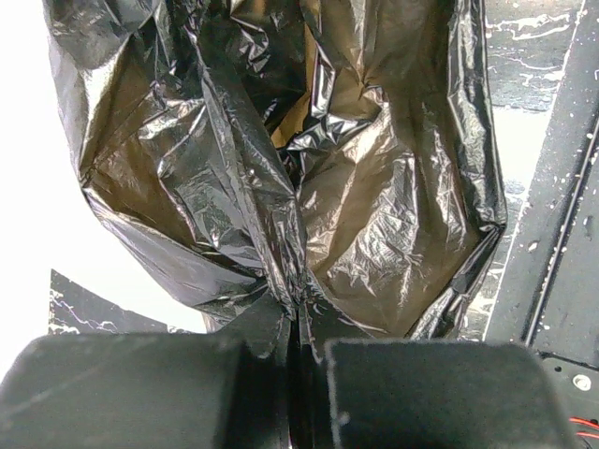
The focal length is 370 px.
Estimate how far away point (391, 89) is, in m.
0.158
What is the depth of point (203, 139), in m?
0.126
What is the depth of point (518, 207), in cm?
36.1
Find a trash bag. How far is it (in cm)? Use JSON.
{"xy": [255, 170], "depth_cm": 10.6}
